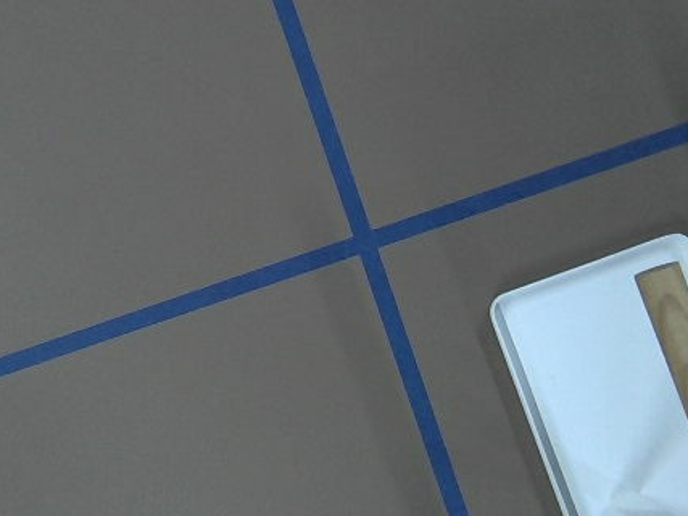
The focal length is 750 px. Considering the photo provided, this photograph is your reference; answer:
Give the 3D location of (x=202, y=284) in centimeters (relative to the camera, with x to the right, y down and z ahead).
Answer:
(-7.5, 1.4, 39.4)

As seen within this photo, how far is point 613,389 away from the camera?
39.0 centimetres

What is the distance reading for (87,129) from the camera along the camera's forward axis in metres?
0.398

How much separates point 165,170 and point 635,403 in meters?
0.271

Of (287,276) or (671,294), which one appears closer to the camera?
(671,294)

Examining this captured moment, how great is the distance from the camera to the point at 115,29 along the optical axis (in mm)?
401

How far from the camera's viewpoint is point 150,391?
0.391 meters

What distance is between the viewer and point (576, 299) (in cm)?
39.3

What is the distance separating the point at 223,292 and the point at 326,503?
124 mm

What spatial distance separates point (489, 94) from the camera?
400 mm

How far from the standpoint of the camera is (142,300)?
15.50 inches

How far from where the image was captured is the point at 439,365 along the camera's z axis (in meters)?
0.393

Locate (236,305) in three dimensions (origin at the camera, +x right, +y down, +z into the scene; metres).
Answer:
(-0.057, 0.025, 0.394)

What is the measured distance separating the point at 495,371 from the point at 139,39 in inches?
10.15

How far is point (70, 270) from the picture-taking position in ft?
1.294

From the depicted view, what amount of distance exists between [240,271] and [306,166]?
0.215 feet

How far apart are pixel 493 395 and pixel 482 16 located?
0.196 meters

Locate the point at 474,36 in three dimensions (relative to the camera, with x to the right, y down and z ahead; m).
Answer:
(0.067, -0.115, 0.401)

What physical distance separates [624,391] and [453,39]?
0.656ft
